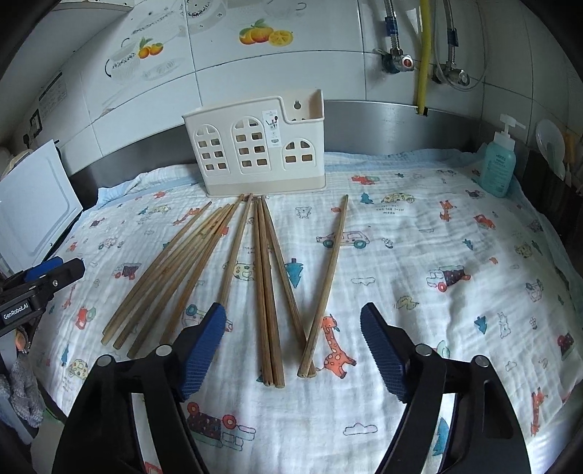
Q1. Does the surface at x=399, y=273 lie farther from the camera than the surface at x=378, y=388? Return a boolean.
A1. true

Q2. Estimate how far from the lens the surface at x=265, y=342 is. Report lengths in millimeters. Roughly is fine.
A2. 157

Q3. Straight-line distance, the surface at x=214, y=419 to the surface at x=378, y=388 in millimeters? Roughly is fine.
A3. 117

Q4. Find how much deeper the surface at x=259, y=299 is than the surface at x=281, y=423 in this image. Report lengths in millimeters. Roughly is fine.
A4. 72

